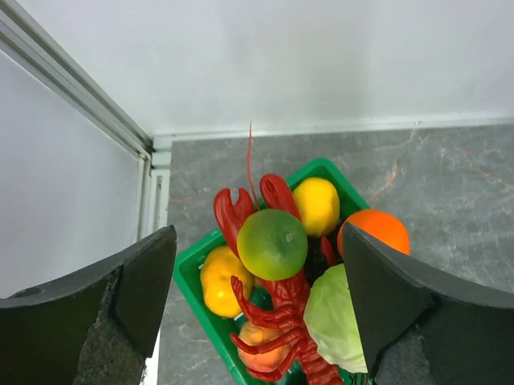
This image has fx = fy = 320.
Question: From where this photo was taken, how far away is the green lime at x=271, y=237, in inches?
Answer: 12.1 in

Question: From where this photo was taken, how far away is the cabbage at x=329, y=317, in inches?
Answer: 11.0 in

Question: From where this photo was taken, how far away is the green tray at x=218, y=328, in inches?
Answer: 14.6 in

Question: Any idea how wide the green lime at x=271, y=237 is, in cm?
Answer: 7.1 cm

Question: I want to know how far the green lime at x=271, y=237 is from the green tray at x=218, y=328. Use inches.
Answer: 5.8 in

